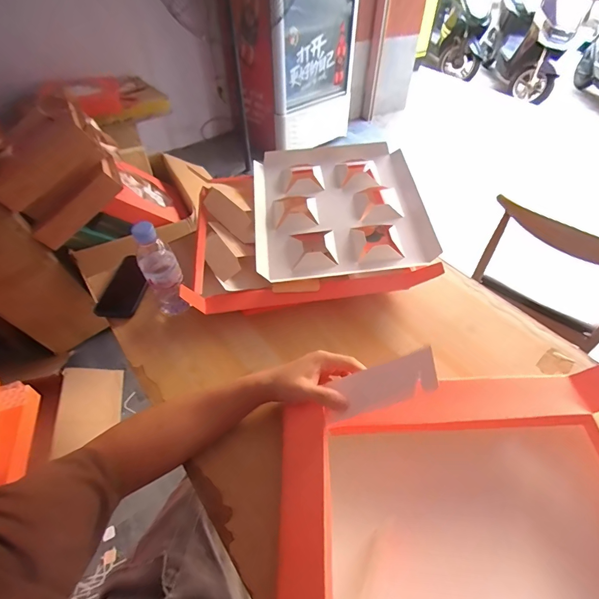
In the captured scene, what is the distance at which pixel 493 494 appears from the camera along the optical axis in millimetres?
459

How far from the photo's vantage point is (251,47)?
7.443 ft

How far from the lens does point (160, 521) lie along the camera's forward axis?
639 mm

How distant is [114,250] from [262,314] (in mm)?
886

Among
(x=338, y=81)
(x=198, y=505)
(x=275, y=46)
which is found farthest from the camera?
(x=338, y=81)

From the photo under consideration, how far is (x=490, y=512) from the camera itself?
0.452 m

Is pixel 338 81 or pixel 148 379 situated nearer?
pixel 148 379

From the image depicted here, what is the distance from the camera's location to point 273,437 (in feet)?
1.637

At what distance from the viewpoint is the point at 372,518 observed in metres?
0.453

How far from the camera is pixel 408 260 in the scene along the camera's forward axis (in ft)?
2.165

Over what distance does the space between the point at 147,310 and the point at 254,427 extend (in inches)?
12.19

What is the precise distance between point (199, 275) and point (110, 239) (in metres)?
0.754

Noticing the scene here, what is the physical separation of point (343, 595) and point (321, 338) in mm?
341

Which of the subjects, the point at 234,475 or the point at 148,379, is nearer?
the point at 234,475

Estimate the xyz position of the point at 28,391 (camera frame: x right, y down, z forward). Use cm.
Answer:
(-87.3, 29.7, 118.7)

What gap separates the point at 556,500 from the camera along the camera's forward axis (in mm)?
434

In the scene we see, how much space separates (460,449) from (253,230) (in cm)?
50.8

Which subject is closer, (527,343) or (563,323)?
(527,343)

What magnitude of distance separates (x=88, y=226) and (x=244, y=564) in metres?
1.128

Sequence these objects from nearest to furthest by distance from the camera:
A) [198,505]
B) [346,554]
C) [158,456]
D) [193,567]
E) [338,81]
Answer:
1. [346,554]
2. [158,456]
3. [193,567]
4. [198,505]
5. [338,81]

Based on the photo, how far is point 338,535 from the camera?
16.69 inches

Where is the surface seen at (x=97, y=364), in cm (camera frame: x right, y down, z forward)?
(-79.3, 25.4, 144.2)

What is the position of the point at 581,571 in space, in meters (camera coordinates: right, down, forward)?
(0.307, 0.297, 0.393)
